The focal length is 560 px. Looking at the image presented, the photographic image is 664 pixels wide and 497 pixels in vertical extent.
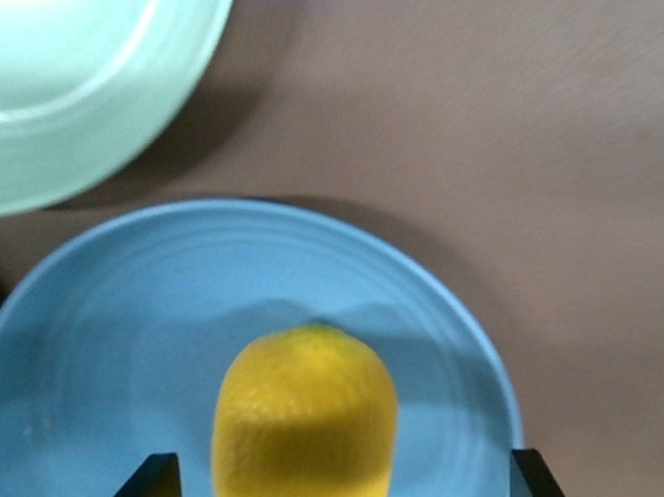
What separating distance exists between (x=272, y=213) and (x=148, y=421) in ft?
0.334

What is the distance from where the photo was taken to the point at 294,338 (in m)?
0.186

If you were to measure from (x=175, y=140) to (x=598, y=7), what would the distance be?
146mm

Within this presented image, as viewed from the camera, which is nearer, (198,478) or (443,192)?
(443,192)

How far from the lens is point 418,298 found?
0.188 metres

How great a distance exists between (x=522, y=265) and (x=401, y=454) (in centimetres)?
8.6

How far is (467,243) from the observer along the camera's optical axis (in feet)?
0.646

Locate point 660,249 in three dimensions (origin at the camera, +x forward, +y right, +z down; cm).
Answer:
(18.9, 11.7, 0.0)

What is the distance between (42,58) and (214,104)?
56mm

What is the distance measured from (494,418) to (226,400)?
0.302ft

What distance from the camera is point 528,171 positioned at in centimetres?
18.7

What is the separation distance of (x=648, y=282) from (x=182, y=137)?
0.173 m

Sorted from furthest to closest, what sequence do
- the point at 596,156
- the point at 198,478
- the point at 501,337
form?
the point at 198,478 → the point at 501,337 → the point at 596,156

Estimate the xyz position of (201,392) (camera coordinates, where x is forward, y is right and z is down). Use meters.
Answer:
(0.216, -0.049, 0.055)

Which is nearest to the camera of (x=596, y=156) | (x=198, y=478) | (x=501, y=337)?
(x=596, y=156)

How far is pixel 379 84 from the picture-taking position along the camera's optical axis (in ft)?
0.608

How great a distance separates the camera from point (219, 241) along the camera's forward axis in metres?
0.192

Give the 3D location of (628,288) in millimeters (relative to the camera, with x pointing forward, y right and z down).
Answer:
(194, 108, 15)

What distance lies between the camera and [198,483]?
8.99 inches

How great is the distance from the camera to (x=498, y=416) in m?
0.190

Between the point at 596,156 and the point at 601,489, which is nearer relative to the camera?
the point at 596,156

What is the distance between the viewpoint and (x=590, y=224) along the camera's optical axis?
0.189 m
